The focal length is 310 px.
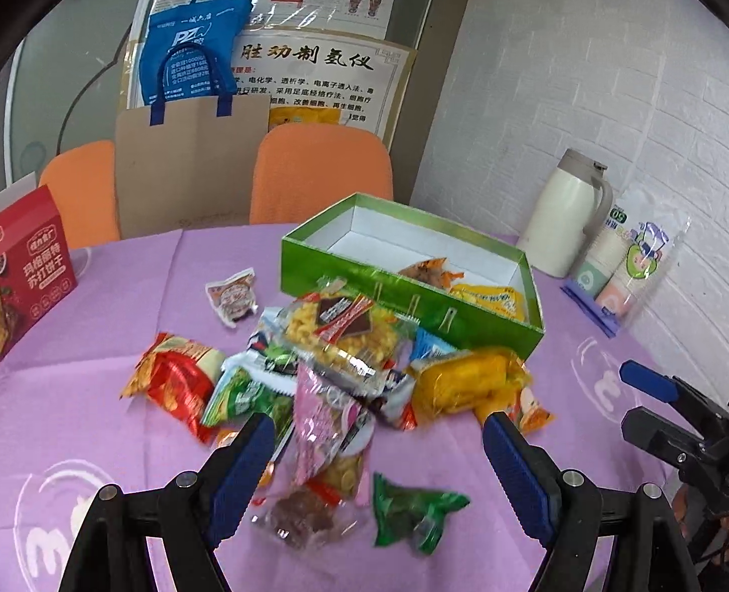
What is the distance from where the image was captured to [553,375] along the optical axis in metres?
0.312

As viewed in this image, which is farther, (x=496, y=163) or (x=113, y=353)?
(x=496, y=163)

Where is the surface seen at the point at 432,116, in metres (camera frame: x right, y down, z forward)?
(0.245, -0.690, 1.012)

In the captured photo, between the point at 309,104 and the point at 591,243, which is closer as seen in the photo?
the point at 591,243

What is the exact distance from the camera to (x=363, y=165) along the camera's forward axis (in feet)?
2.464

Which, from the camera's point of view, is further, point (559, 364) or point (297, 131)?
point (297, 131)

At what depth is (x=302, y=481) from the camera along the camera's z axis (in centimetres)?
14.1

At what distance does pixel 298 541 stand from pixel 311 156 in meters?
0.745

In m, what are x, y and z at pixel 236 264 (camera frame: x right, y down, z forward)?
(-0.167, -0.044, 0.378)

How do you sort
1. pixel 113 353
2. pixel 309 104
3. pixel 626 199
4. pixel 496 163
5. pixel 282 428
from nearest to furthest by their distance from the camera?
pixel 282 428 < pixel 113 353 < pixel 626 199 < pixel 496 163 < pixel 309 104

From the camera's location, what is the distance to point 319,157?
70.1cm

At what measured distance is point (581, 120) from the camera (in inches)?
19.09

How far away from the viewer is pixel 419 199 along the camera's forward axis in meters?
1.164

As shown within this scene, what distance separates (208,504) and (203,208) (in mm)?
832

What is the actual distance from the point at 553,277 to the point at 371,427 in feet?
1.756

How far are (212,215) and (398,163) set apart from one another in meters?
0.716

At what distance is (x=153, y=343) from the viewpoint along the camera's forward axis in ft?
0.813

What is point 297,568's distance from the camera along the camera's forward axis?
0.425ft

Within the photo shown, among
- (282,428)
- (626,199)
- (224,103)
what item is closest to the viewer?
(282,428)

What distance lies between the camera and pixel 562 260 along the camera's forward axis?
523 mm

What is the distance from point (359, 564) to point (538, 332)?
247 mm

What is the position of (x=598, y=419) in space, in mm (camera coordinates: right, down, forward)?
(275, 137, 262)

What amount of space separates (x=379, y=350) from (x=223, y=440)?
134 millimetres
